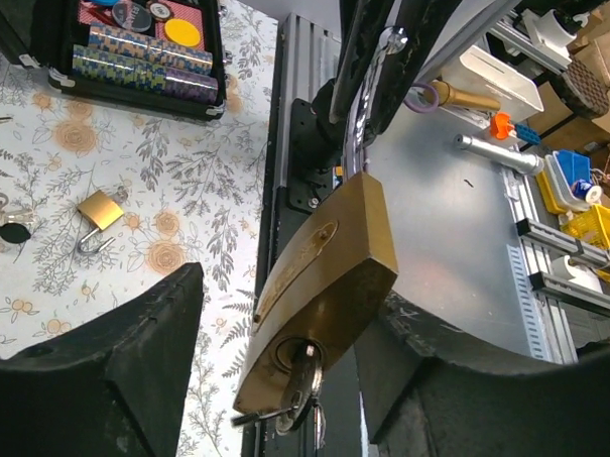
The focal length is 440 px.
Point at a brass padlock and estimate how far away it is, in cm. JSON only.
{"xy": [332, 277], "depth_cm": 10.2}
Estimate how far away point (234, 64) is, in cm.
66.2
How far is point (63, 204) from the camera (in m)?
0.448
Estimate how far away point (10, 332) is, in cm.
37.8
